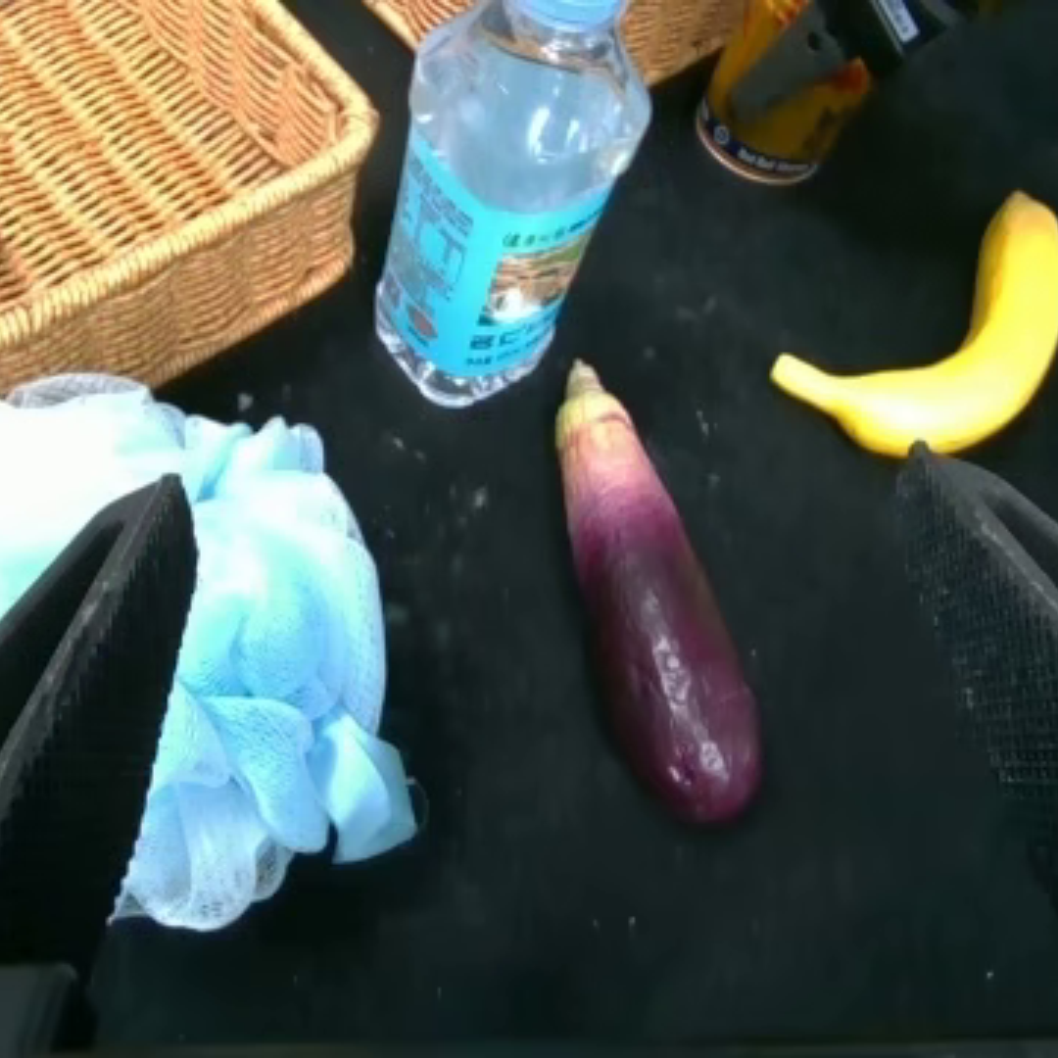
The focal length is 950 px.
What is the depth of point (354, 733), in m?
0.227
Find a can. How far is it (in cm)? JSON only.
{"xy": [789, 86], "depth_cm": 37.9}
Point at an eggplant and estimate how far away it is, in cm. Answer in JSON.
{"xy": [677, 695], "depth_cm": 28.7}
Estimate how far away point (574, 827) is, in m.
0.295
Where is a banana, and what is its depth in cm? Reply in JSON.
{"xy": [944, 401], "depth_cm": 37.3}
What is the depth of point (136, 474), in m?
0.209
